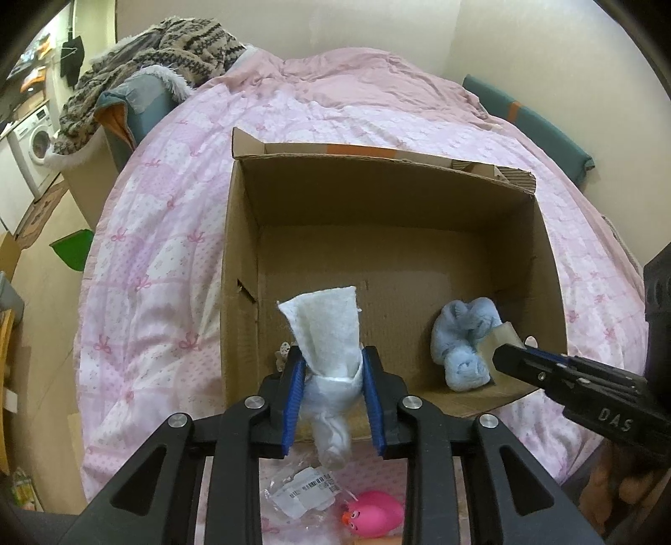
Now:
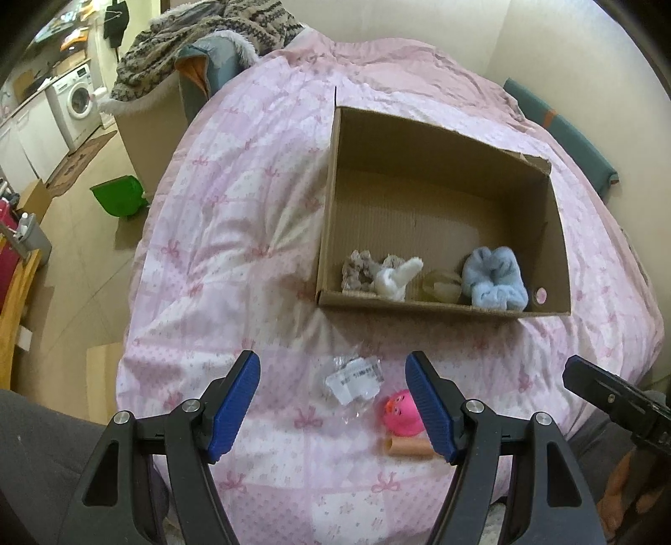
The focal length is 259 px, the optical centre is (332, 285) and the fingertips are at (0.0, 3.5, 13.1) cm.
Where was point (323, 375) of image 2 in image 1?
[269, 490]
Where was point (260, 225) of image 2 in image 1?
[185, 310]
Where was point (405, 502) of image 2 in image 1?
out of view
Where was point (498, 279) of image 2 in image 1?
[477, 341]
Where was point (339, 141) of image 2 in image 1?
[245, 201]
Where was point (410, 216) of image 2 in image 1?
[360, 276]
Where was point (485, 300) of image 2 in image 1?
[463, 376]
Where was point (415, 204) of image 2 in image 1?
[365, 258]
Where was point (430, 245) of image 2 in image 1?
[389, 310]
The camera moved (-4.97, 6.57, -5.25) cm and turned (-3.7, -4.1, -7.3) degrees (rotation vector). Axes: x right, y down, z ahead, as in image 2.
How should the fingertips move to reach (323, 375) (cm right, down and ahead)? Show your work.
In image 1: (269, 490)
Lens distortion: too large to triangulate
Depth by eye ≈ 22.7 cm
Right of the camera ≈ -0.9 cm
Down from the camera ≈ 8.3 cm
Offset = (right, down, depth) − fingertips = (-0.9, 8.3, 22.7) − (0.0, 3.5, 13.1) = (-0.9, 4.8, 9.6) cm
Between the fingers? no
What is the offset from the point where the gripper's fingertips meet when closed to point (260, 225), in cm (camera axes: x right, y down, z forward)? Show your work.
In image 1: (185, 310)
Lens distortion: too large to triangulate
Depth by eye ≈ 30.3 cm
Right of the camera ≈ -8.8 cm
Down from the camera ≈ -7.4 cm
Offset = (right, down, depth) − fingertips = (-8.8, -7.4, 30.3) − (0.0, 3.5, 13.1) = (-8.8, -10.9, 17.2) cm
Between the fingers? no
